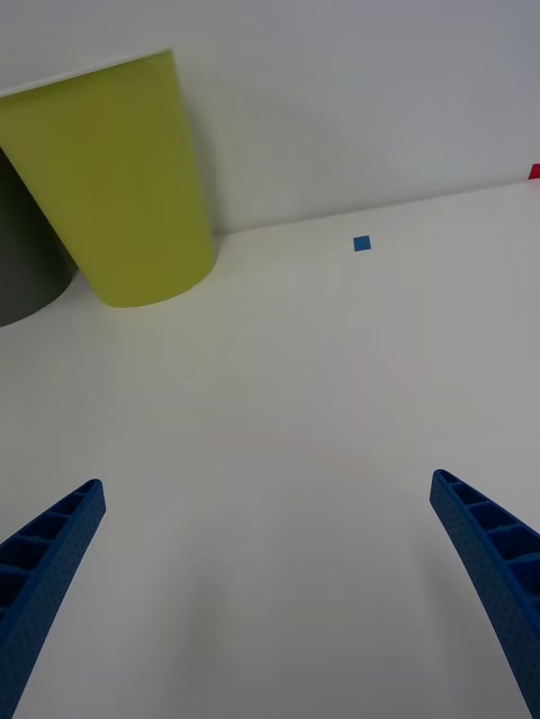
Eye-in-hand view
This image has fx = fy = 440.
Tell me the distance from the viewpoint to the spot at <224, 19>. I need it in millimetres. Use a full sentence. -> Relative to the camera, the spot at <224, 19> sits at a depth of 470 mm.
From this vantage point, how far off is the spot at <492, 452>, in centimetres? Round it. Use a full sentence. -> The z-distance from the camera to the spot at <492, 452> is 27 cm.
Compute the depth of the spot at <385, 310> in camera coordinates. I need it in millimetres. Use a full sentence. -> The range from the camera to the spot at <385, 310> is 410 mm.
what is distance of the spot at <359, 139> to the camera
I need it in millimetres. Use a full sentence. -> The z-distance from the camera to the spot at <359, 139> is 542 mm.
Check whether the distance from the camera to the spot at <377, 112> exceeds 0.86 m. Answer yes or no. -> no
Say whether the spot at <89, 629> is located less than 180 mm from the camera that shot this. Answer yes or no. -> no
